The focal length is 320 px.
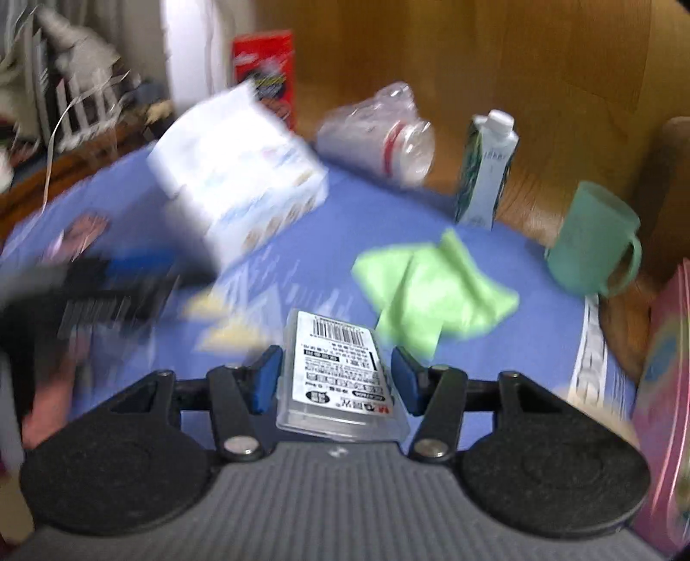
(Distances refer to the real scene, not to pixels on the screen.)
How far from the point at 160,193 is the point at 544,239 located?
0.491 meters

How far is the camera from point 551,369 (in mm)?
194

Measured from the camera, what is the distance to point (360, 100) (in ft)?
1.523

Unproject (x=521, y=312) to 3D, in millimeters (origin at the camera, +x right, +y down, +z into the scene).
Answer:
(160, 30, 238)

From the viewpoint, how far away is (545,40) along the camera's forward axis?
22.8 cm

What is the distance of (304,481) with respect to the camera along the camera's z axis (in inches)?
1.85

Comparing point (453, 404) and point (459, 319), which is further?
point (459, 319)

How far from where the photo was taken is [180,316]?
230 mm

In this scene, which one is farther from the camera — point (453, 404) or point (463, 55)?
point (463, 55)

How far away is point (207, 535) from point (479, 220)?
361 millimetres

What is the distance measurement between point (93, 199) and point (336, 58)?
446 mm

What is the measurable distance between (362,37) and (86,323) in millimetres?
500

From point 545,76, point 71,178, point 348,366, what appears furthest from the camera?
point 71,178

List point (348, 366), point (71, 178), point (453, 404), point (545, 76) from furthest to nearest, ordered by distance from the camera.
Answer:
point (71, 178)
point (545, 76)
point (348, 366)
point (453, 404)

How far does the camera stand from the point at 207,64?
0.588m

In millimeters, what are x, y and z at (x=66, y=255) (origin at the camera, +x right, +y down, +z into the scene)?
(-310, -25, 272)

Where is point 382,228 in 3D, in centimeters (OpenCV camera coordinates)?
(4.8, -4.8, 31.6)

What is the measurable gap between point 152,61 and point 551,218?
0.832 m

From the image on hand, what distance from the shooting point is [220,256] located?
0.824 ft

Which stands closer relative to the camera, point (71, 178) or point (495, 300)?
point (495, 300)

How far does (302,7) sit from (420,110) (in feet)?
0.934

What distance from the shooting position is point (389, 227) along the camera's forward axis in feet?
1.044

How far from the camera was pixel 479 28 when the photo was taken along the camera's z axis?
27.5 cm
